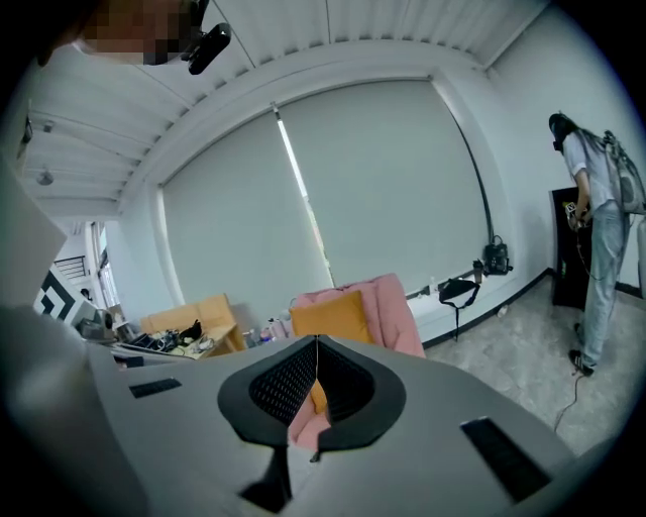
What is the Euclidean distance between the surface at (293, 188) and the surface at (249, 334) (cm)? Roughly is fine. Use a full sentence. Measured point to point, the surface at (293, 188) and the surface at (249, 334) are 130 centimetres apart.
Estimate the distance from the camera to the surface at (237, 160). Use cm. Roughly is fine. Use a full sentence. From the viewpoint of this photo, the surface at (237, 160) is 115 centimetres away.
What's the distance from my viewpoint to the surface at (249, 334) (cm)? Roughly is fine. Use a full sentence. Along the camera's viewing axis, the surface at (249, 334) is 118 centimetres out.
How far does the surface at (226, 200) lie from the point of view of this shot (cm)? Roughly is fine. Use a full sentence. The surface at (226, 200) appears at a camera distance of 121 centimetres.
